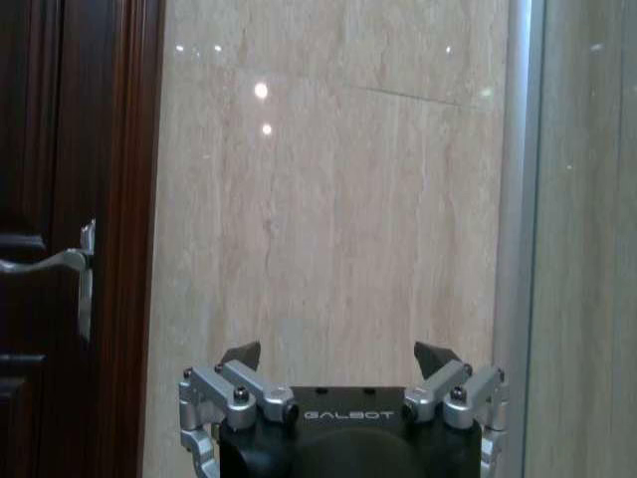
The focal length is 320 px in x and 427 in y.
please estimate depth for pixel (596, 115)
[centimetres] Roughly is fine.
Close to 53 cm.
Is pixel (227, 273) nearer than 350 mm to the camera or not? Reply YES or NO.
NO
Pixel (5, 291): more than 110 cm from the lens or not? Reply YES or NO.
NO
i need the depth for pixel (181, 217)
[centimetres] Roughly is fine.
Around 43 cm.
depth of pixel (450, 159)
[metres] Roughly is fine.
Roughly 0.49 m from the viewpoint.
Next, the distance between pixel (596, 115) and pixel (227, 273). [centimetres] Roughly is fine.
The distance is about 63 cm.
